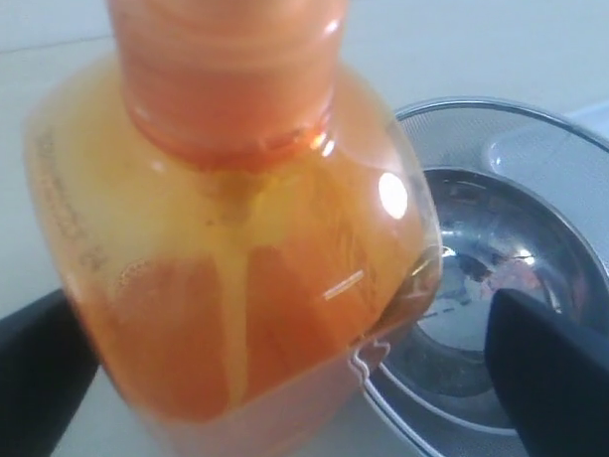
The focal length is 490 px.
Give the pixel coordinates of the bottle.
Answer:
(239, 290)

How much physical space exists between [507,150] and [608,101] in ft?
0.614

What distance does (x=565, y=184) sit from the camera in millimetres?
306

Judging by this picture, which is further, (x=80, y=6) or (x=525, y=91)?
(x=525, y=91)

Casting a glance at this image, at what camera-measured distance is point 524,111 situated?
0.311m

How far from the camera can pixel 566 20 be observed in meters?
0.490

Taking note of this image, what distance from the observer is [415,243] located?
0.280 meters

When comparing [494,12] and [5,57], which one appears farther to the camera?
[494,12]

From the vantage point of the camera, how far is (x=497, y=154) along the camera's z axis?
1.007 ft

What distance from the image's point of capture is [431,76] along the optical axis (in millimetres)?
426

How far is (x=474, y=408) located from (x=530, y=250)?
0.098 m

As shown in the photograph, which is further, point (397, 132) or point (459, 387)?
point (397, 132)

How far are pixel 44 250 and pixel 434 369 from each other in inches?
9.50

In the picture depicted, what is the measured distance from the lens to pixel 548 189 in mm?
305

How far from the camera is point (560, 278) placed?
0.880ft

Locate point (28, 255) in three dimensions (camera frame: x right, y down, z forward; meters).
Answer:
(-0.170, 0.017, 0.306)

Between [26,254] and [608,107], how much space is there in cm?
46.2

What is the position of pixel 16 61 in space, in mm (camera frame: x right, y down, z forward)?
(-229, -134, 389)
